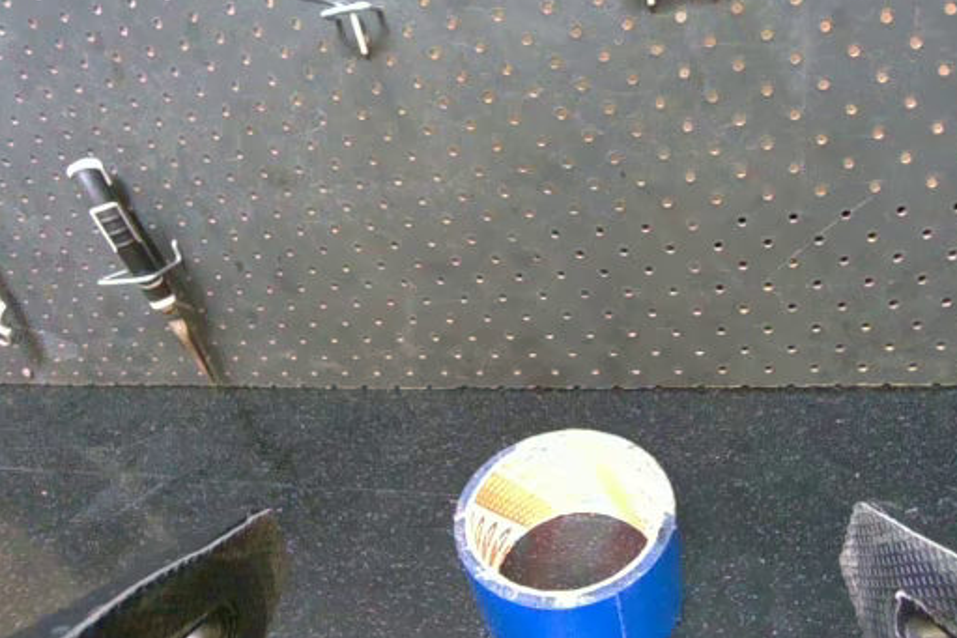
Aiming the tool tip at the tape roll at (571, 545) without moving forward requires 0.1 centimeters right and 15.4 centimeters down.
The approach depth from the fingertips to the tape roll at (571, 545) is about 13.3 centimeters.
